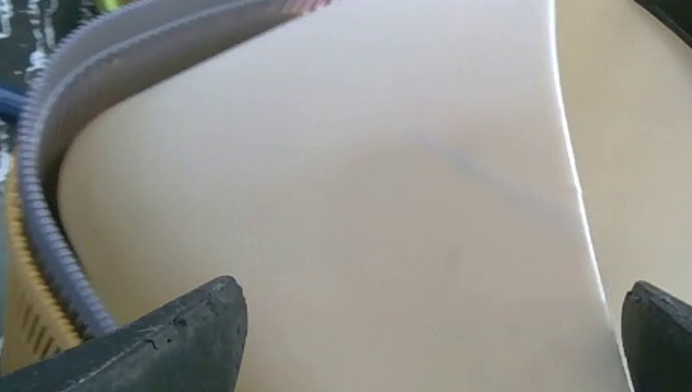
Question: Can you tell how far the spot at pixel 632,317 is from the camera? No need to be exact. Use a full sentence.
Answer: The estimated depth of the spot at pixel 632,317 from the camera is 13 cm.

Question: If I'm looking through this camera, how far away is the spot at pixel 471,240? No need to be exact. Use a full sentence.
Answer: The spot at pixel 471,240 lies at roughly 15 cm from the camera.

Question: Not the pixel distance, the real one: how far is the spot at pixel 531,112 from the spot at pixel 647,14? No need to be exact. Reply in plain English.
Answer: Straight-line distance, the spot at pixel 531,112 to the spot at pixel 647,14: 18 cm.

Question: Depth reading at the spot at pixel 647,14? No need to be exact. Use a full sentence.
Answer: Along the camera's viewing axis, the spot at pixel 647,14 is 28 cm out.

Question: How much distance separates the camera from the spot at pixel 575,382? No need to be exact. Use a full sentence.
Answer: The camera is separated from the spot at pixel 575,382 by 14 cm.

